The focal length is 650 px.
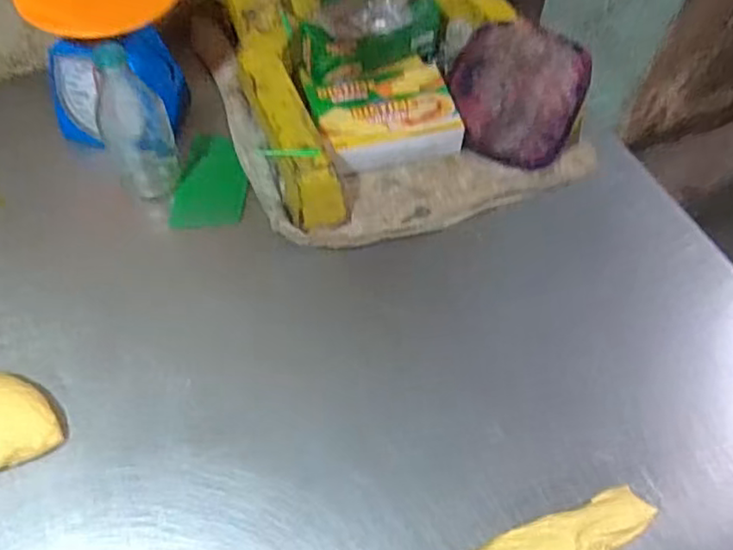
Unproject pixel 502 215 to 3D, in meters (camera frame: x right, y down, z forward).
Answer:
(0.146, -0.064, 0.696)

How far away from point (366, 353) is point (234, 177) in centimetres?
25.1

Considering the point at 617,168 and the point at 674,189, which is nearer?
the point at 617,168

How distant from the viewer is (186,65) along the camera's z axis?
80.0 centimetres

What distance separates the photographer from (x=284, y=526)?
0.529 meters

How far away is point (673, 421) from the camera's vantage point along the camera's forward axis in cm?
59.0

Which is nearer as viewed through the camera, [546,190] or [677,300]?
[677,300]

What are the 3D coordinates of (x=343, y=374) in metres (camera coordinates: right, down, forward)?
(-0.021, 0.092, 0.597)

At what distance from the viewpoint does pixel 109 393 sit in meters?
0.586

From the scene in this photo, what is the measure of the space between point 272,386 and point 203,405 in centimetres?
6.2

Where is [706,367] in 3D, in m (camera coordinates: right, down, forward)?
(0.327, 0.089, 0.622)

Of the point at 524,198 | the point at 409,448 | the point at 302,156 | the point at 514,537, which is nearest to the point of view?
the point at 514,537

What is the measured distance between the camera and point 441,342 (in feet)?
2.047

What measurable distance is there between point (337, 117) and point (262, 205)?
12.9 centimetres

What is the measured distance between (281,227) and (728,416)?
461 mm

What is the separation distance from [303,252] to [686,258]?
40.2 centimetres

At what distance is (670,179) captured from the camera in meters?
1.836

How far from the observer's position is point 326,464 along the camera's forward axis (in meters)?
0.554

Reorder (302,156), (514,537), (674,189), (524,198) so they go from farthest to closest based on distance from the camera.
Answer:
(674,189) → (524,198) → (302,156) → (514,537)

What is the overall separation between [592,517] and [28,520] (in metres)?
0.450

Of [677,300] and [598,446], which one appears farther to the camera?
[677,300]

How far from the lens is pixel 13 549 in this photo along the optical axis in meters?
0.509

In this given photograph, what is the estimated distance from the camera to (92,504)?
0.531 m
